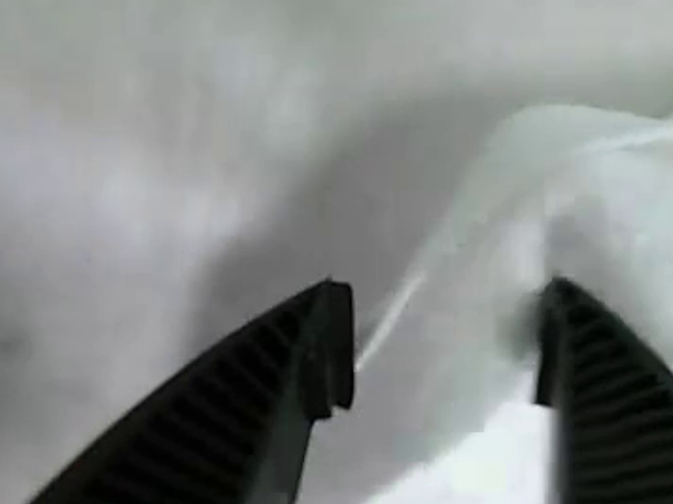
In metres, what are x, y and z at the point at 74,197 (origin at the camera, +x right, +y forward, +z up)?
(-0.041, 0.137, 0.009)

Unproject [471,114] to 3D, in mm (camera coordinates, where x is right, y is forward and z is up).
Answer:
(20, 126, 21)

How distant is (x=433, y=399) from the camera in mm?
148

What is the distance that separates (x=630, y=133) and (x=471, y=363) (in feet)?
0.15

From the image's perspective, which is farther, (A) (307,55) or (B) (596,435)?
(A) (307,55)

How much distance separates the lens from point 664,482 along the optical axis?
88 mm

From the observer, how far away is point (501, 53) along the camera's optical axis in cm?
12.1

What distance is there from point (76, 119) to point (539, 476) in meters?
0.10

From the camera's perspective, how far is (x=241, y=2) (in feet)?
0.39

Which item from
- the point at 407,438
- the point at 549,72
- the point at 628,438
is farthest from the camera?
the point at 407,438

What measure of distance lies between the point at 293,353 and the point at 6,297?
58 mm

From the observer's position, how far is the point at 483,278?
0.447 feet

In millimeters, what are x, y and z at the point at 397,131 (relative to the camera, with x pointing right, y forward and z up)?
(9, 128, 18)

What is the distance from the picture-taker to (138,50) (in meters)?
0.12

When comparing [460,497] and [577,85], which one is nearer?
[577,85]

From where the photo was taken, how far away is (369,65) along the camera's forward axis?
0.12 metres

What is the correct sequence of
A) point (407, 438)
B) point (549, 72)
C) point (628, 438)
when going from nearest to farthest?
point (628, 438), point (549, 72), point (407, 438)

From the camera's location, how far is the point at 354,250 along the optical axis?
0.457 feet

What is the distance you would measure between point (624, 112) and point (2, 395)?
0.383 ft

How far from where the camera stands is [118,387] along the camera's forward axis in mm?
156

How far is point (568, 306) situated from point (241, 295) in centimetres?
5.4

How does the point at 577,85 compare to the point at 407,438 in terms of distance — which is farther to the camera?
the point at 407,438

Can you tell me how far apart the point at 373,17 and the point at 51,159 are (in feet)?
0.18
